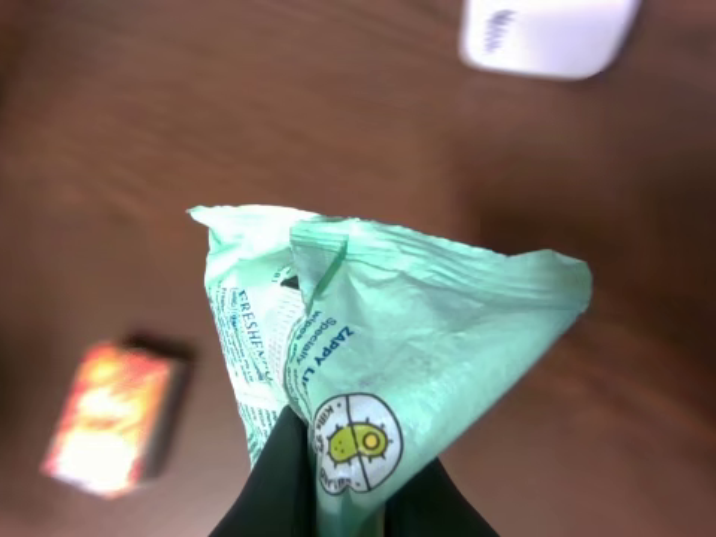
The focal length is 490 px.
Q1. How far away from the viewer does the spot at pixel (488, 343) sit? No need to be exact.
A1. Around 8 cm

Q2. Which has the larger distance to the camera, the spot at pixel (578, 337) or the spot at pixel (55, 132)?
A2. The spot at pixel (55, 132)

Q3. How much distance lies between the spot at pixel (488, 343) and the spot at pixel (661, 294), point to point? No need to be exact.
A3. Around 25 cm

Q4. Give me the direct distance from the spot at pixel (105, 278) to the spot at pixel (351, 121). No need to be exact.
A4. Around 20 cm

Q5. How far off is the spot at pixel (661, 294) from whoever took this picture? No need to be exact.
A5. Around 28 cm

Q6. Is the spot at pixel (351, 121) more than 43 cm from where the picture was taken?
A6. No

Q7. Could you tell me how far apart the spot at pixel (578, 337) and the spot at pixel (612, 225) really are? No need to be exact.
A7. Around 7 cm

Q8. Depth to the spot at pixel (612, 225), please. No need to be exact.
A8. Around 29 cm

